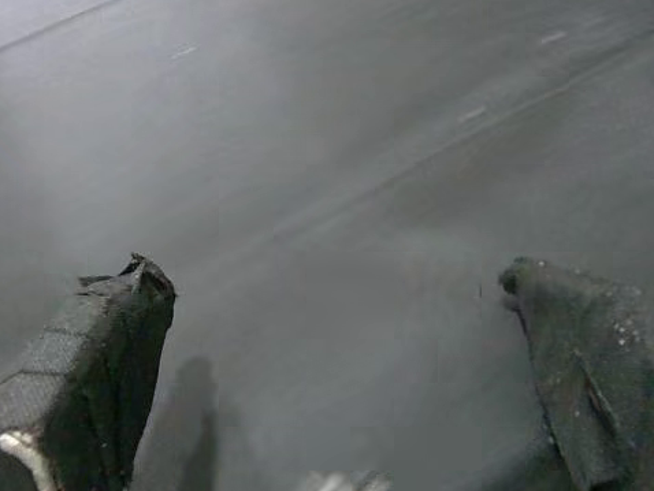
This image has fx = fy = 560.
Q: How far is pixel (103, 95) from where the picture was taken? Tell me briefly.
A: Depth: 22.5 centimeters.
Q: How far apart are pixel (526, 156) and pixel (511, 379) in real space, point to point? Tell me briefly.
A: approx 7.0 centimeters
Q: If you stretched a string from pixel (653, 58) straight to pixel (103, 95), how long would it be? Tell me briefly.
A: About 19.9 centimeters.
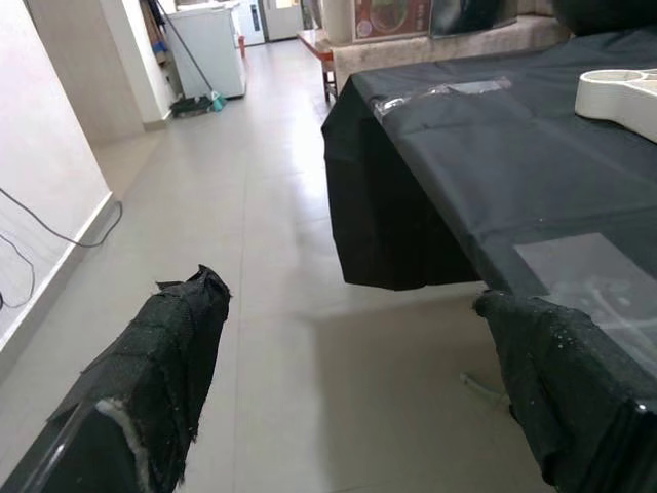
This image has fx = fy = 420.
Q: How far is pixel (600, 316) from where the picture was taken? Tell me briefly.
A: Depth: 20.2 centimeters.
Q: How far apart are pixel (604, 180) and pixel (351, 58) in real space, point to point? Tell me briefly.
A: approx 83.4 centimeters
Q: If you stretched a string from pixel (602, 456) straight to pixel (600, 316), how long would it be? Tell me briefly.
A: About 16.3 centimeters.
